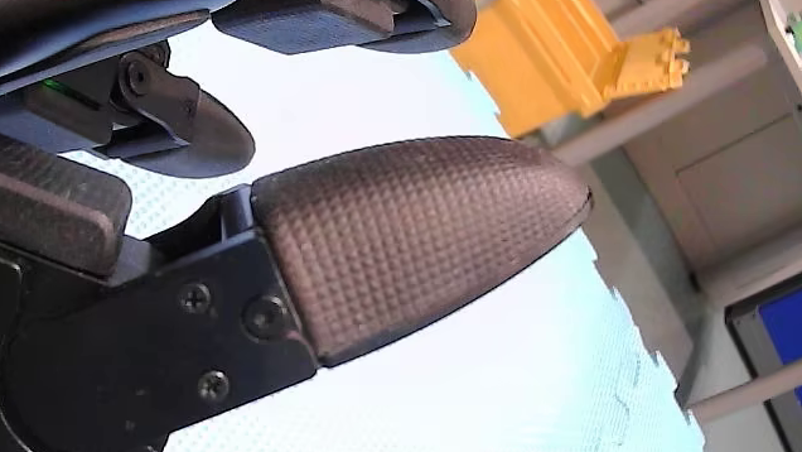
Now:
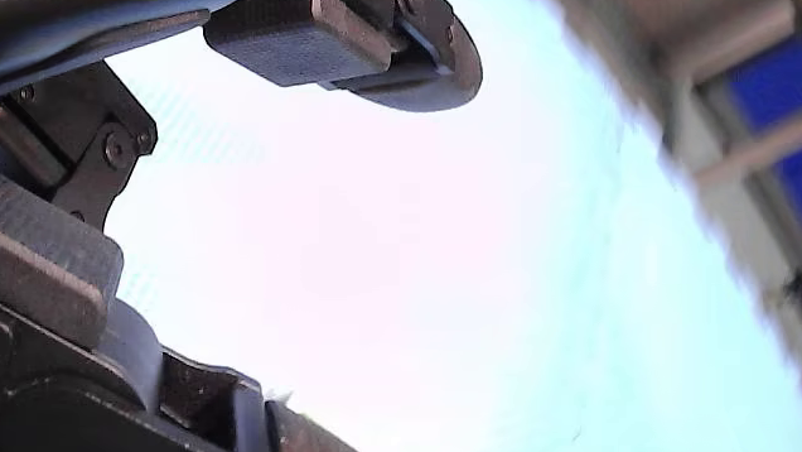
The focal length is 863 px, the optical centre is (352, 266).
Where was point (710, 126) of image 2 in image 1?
[737, 356]
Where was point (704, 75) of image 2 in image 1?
[739, 303]
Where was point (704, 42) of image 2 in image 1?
[744, 269]
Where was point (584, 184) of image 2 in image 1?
[584, 425]
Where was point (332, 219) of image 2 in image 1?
[306, 437]
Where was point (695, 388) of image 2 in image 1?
out of view
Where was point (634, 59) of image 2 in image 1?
[672, 283]
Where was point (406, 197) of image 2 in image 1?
[390, 424]
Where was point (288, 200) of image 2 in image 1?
[262, 411]
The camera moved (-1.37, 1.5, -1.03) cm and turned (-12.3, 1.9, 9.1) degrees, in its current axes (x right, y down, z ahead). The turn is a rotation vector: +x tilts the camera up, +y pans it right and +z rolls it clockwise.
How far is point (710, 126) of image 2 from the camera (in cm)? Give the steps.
In image 1: (737, 356)
Lens distortion: too large to triangulate
Depth by eye ≈ 252.3 cm
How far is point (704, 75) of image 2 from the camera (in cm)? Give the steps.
In image 1: (739, 303)
Lens distortion: too large to triangulate
Depth by eye ≈ 248.5 cm
